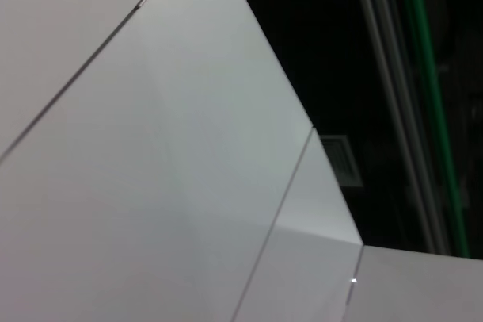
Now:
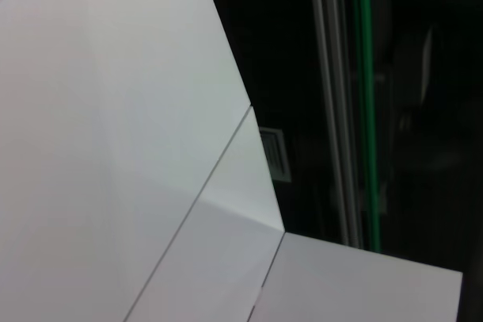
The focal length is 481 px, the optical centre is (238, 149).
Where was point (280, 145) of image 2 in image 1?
[347, 150]
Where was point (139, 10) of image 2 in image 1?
[196, 61]
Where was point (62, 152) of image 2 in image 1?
[144, 205]
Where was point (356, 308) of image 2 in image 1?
[448, 318]
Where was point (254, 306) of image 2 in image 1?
out of view
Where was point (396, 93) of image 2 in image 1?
[463, 82]
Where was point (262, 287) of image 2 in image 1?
[347, 304]
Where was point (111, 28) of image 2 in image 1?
[173, 83]
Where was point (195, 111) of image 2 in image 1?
[259, 143]
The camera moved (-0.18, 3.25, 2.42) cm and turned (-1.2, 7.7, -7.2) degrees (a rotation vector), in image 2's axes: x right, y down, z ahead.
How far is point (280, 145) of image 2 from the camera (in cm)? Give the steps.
In image 1: (347, 150)
Lens distortion: small
With the camera's turn undone = (347, 150) rotated by (1.2, -7.7, 7.2) degrees = (280, 149)
Disparity in y = 149 - 145 = 4 px, too small to triangulate
Depth by eye ~ 326.4 cm
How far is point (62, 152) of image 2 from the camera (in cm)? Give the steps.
In image 1: (144, 205)
Lens distortion: small
With the camera's turn undone = (144, 205) rotated by (1.2, -7.7, 7.2) degrees = (69, 180)
Disparity in y = 180 - 152 = 28 px
Pixels from centre = 180 - 149 = 31 px
Depth = (focal length * move down - pixels from centre * move ahead) / disparity = (481 * 3.25 - 31 * 2.42) / 28 = (1563.25 - 75.02) / 28 = 1488.23 / 28 = 53.2 cm
